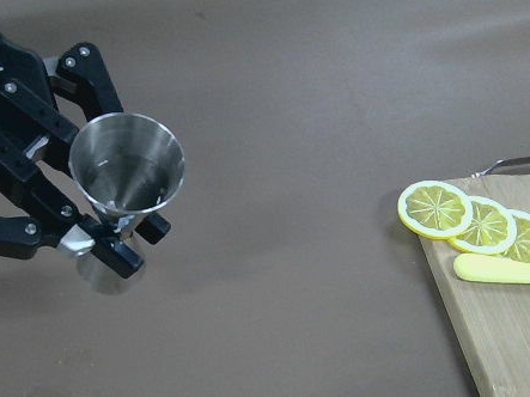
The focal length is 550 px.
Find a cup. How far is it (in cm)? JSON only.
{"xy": [126, 158], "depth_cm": 26.1}
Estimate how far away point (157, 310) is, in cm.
43.7
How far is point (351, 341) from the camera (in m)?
0.43
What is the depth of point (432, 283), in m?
0.45
